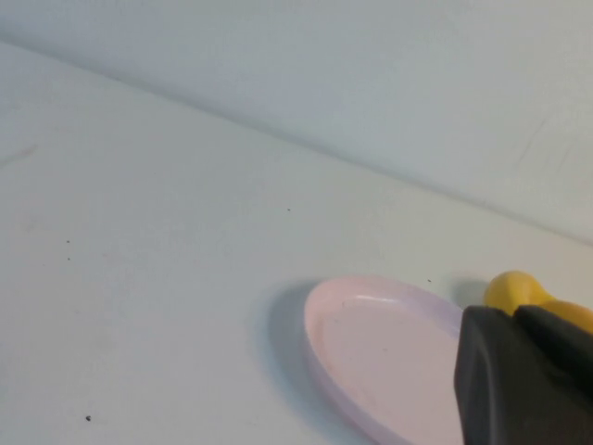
(1) how far away is the point at 35,18 from the camera in this shot
[cm] Answer in JSON.
Solution: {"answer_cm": 73.1}
(2) How far off is the point at 197,169 from whoever took this picture? [cm] Answer in JSON.
Solution: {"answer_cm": 58.5}
(3) How far does the camera sit from the point at 456,326? [cm] Answer in JSON.
Solution: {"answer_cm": 45.9}
(4) Is the point at 450,403 less than 55 cm away from where the picture was taken? Answer in JSON.
Solution: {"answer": true}
